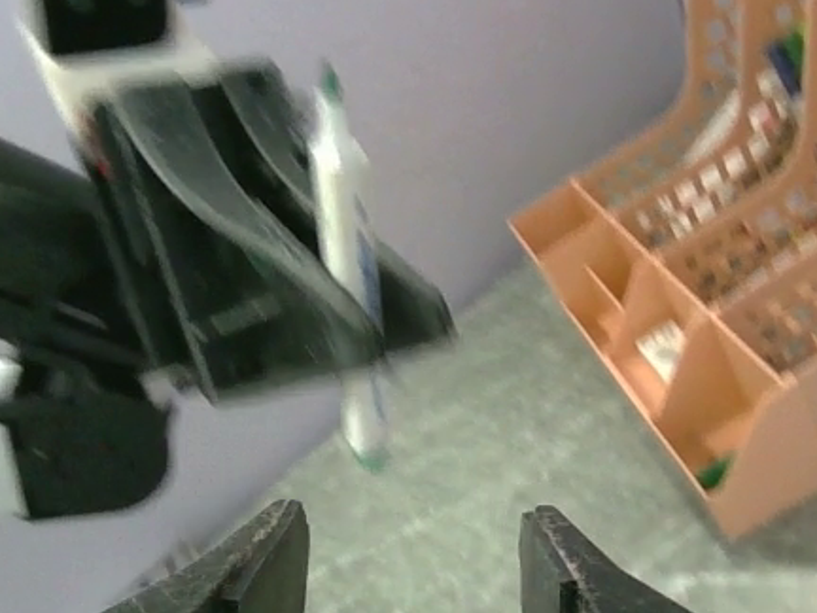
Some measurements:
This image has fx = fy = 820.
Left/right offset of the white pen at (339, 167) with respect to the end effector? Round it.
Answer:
2 centimetres left.
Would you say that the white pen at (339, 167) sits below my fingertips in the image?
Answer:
No.
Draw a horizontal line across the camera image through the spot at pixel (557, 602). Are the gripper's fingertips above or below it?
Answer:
The gripper's fingertips appear above the spot at pixel (557, 602) in the camera image.
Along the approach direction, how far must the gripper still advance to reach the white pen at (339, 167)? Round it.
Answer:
I'd say 9 centimetres.
